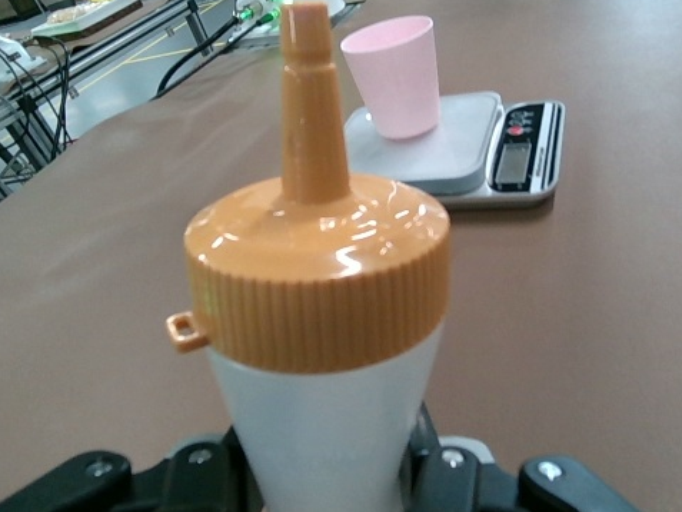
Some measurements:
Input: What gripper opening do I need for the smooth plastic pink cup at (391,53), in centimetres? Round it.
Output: I'd say 7 centimetres.
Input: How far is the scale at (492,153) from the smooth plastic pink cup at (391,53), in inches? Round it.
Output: Roughly 4 inches.
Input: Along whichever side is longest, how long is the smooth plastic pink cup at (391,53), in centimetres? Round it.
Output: It comes to about 11 centimetres.
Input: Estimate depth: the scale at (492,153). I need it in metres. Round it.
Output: Close to 0.44 metres.
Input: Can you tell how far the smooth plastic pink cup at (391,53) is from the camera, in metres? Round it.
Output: Looks like 0.42 metres.
